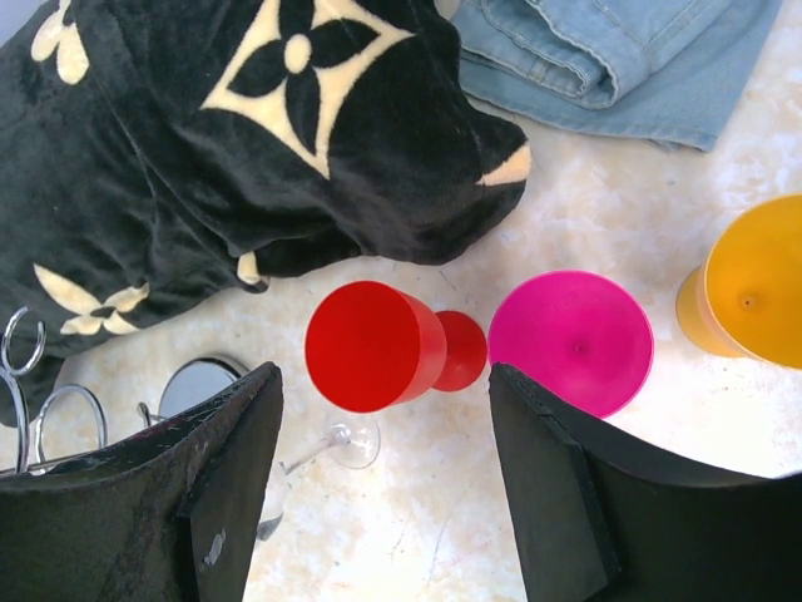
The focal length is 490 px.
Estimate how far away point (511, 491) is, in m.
0.123
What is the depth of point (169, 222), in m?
0.407
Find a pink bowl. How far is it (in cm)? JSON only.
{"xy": [569, 326], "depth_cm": 26.7}
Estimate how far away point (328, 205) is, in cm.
39.3
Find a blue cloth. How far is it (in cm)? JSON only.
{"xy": [656, 72], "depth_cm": 39.5}
